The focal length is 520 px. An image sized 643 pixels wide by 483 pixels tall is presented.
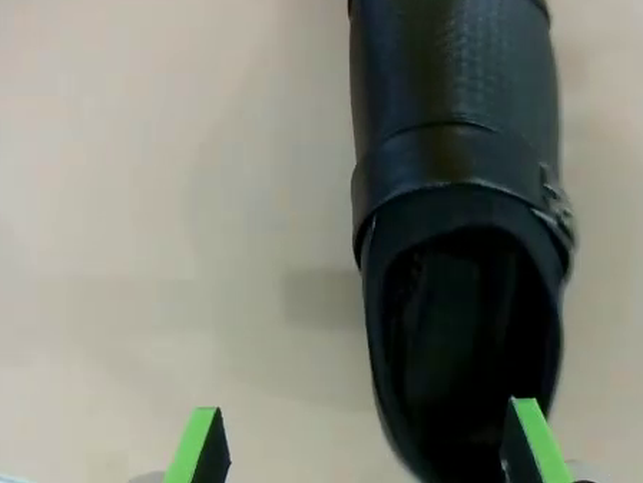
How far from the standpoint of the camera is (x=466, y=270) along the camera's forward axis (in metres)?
0.158

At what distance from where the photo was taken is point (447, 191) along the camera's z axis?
0.143 meters

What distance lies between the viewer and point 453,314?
163 millimetres

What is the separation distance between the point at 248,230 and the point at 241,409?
4.01 inches

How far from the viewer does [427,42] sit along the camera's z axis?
170 mm

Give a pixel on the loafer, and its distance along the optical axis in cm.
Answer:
[458, 199], 14.1 cm

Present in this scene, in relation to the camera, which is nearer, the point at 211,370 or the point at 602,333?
the point at 602,333

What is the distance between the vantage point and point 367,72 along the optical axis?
18.2 cm

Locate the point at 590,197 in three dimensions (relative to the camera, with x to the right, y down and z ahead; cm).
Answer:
(12.9, -2.2, 22.7)

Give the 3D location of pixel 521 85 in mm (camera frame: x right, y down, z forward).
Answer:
(70, -56, 169)

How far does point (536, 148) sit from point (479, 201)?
0.133 feet

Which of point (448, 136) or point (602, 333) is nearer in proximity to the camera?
point (448, 136)

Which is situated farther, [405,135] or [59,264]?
[59,264]

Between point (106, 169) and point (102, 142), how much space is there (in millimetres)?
15

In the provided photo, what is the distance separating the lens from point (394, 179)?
0.153m

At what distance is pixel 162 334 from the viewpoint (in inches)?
10.82

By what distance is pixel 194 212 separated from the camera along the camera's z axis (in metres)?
0.256

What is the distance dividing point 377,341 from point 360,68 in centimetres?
9.9
